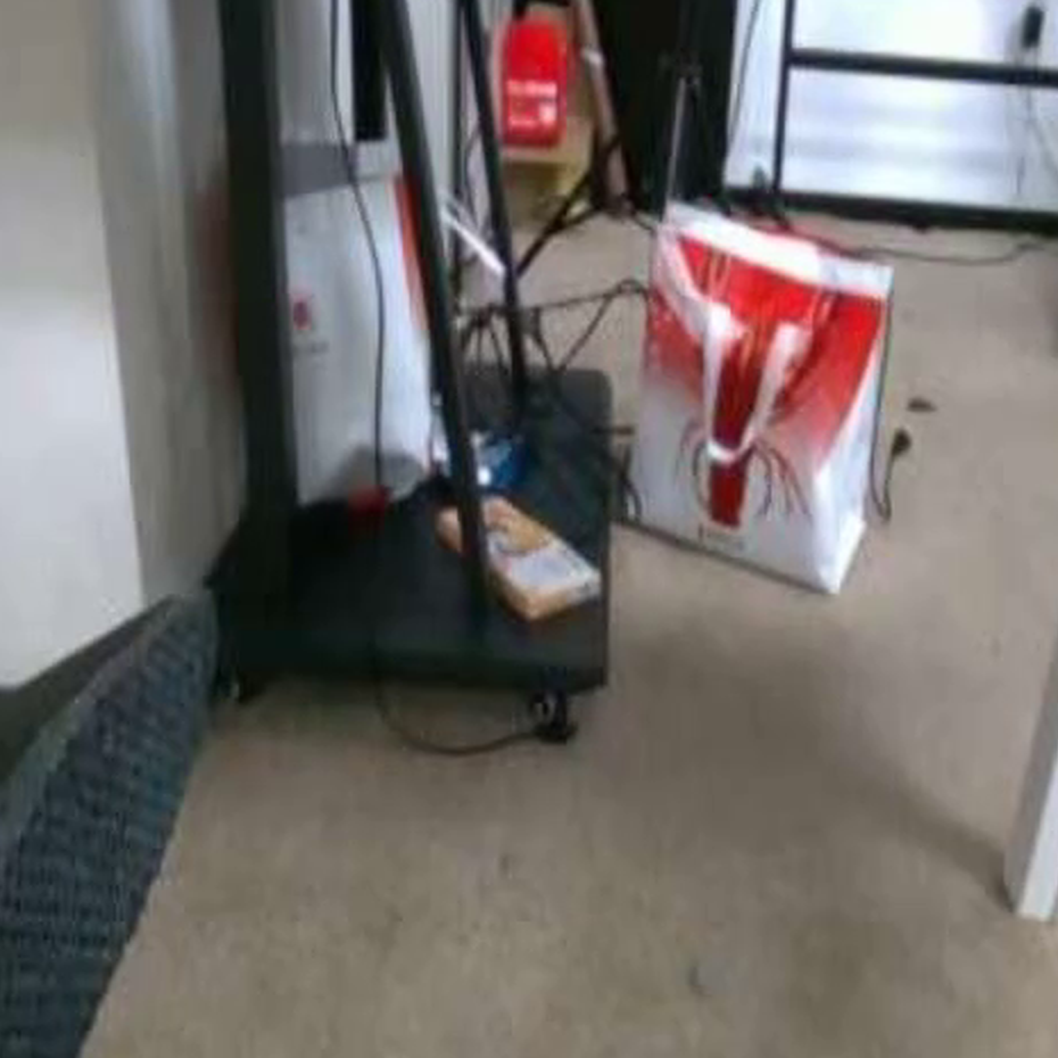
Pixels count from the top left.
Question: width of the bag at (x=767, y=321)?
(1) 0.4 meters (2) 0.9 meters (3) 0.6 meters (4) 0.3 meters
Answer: 4

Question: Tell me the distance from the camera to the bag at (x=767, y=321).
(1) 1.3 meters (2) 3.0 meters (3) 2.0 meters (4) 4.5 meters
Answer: 1

